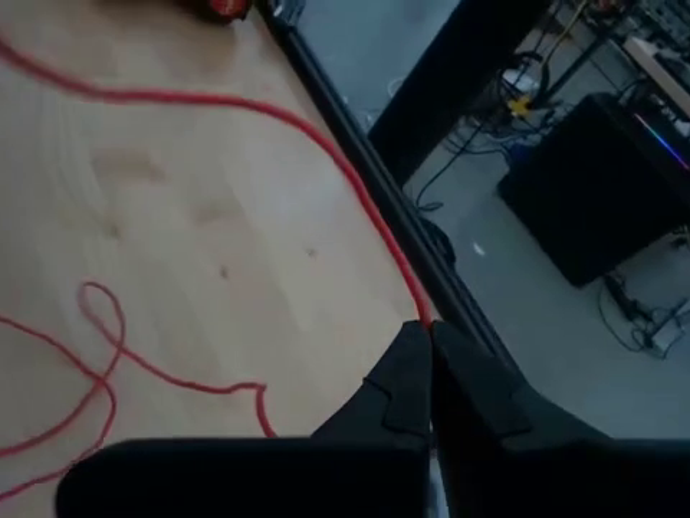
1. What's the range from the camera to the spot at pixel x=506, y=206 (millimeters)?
About 2098 mm from the camera.
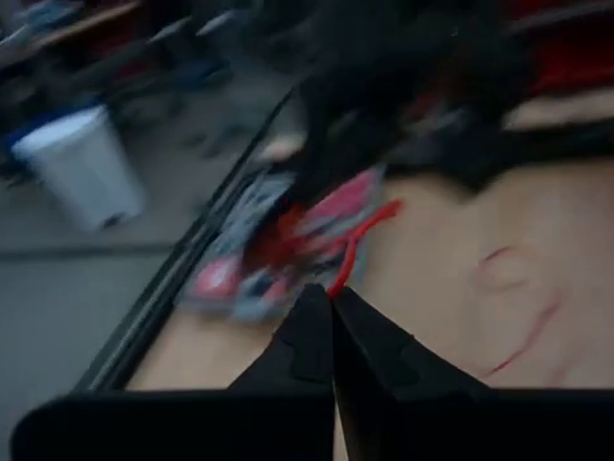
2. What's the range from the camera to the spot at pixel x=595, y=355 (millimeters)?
About 321 mm from the camera.
